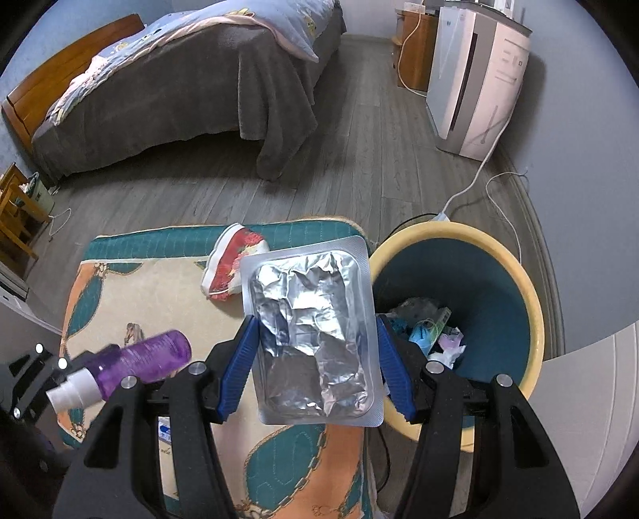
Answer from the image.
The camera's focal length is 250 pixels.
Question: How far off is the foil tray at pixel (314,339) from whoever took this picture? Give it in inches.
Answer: 4.3 inches

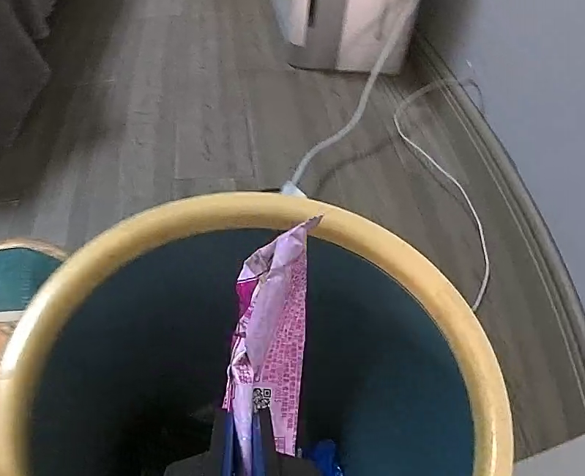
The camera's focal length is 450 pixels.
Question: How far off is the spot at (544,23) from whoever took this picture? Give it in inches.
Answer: 20.0 inches

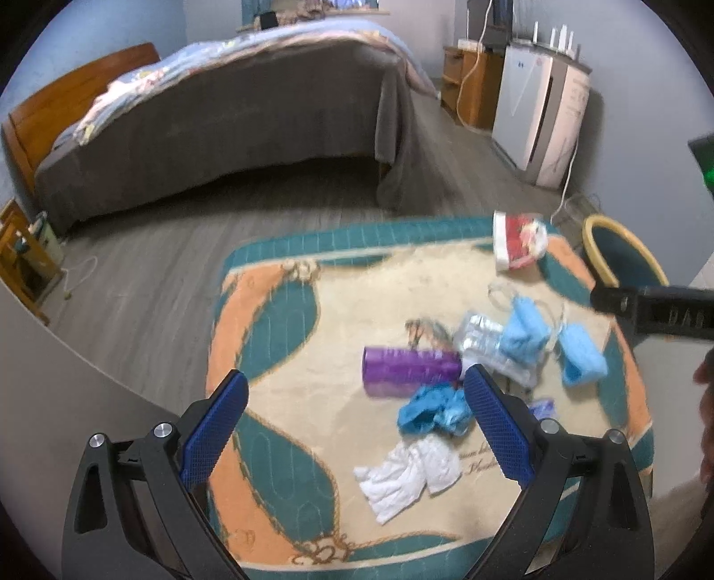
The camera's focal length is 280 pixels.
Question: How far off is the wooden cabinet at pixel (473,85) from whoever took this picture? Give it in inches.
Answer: 42.8 inches

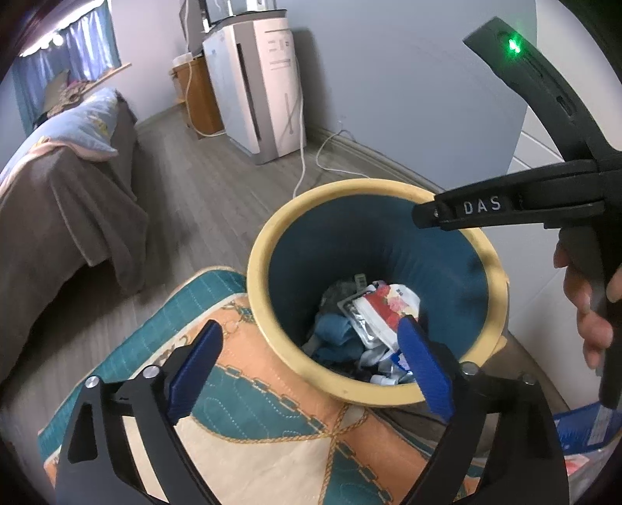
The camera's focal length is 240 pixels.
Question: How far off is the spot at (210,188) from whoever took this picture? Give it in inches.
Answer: 31.8 inches

